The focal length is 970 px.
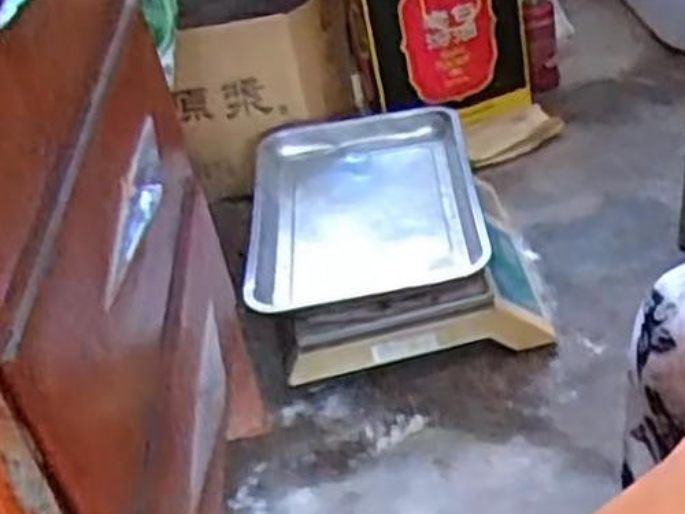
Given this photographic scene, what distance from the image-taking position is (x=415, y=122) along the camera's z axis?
1.313 m

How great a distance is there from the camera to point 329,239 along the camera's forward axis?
1192 millimetres

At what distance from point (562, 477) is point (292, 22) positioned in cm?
72.6

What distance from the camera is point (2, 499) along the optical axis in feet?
1.400

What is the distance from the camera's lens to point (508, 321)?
111.9cm

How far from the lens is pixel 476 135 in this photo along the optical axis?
145.9 cm

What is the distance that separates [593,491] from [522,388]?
0.594 feet

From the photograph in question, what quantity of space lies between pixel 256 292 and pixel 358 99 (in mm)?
489

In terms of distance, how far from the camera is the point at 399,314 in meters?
1.086

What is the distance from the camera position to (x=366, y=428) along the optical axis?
1095 millimetres

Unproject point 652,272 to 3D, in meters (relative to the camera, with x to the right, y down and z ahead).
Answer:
(0.406, 0.021, 1.238)

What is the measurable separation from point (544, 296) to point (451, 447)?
0.812ft

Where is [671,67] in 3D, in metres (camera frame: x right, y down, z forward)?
(0.544, -0.310, 1.524)

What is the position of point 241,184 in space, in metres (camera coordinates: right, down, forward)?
(-0.148, -0.112, 1.480)

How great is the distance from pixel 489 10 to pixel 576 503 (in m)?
0.784

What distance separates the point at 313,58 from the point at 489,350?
0.527 metres

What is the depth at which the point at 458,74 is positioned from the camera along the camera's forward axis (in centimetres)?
145.9

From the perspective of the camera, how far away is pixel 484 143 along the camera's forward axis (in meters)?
1.444
